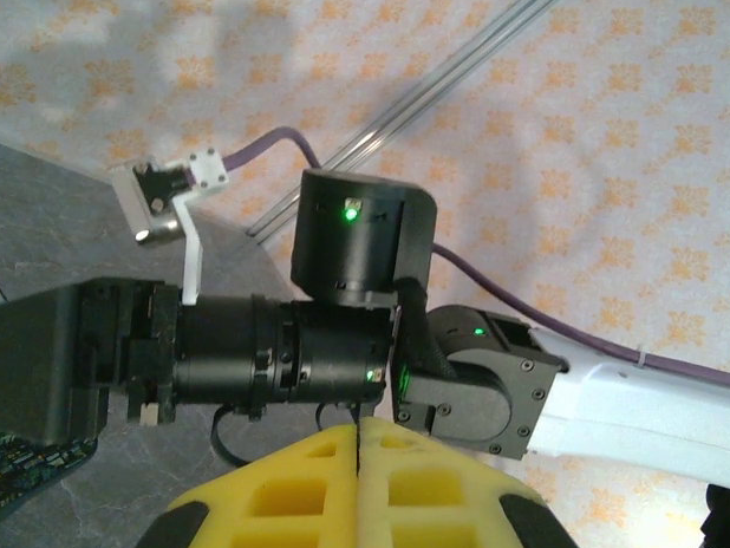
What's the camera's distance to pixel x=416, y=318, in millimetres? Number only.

221

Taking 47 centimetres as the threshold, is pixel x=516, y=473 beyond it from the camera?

yes

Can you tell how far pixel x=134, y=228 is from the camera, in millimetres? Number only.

217

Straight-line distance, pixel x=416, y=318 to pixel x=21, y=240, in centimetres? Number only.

35

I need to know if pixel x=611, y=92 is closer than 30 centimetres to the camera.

no

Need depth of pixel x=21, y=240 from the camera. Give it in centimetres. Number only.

38

